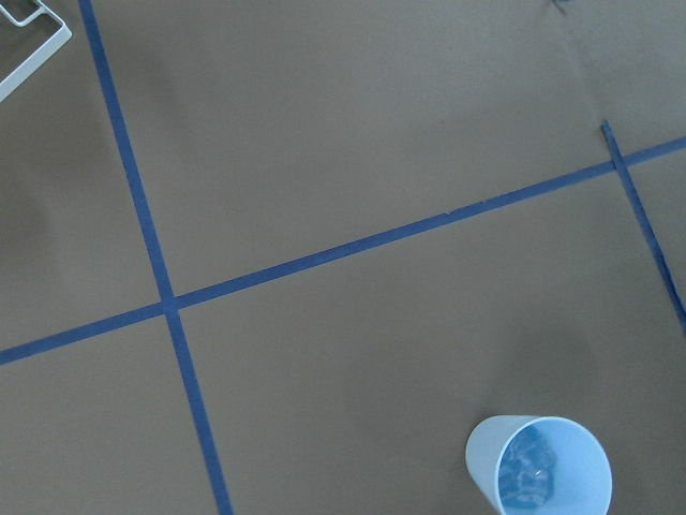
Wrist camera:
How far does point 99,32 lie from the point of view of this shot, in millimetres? 409 mm
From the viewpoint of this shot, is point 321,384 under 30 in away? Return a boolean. True
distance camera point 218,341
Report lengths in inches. 14.9 in
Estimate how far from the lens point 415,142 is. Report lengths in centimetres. 42.3 cm
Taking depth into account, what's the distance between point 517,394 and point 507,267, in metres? 0.102 m
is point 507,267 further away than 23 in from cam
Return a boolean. False
